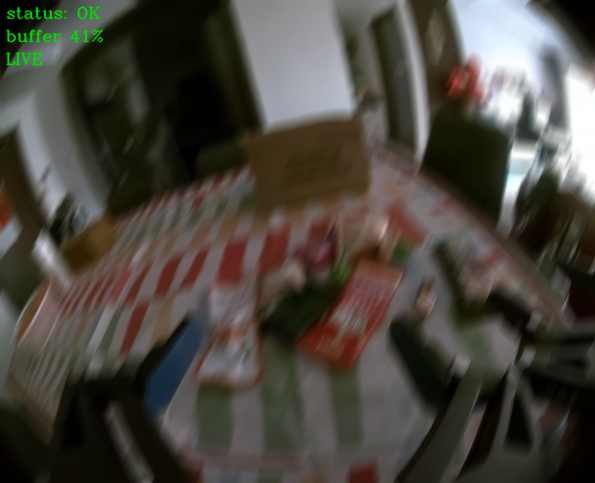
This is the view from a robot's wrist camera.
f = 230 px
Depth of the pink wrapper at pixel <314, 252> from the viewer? Approx. 292 millimetres
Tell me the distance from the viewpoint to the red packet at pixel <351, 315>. Approx. 225 millimetres
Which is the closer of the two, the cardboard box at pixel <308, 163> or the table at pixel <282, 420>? The table
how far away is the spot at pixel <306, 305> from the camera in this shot Approx. 250 millimetres
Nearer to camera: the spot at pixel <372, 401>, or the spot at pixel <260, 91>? The spot at pixel <372, 401>
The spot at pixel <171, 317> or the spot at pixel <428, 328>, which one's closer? The spot at pixel <428, 328>
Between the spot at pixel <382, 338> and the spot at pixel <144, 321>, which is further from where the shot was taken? The spot at pixel <144, 321>
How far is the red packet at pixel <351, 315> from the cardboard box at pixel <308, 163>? Approx. 290 millimetres
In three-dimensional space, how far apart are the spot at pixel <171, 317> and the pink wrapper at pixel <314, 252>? Approx. 222 millimetres
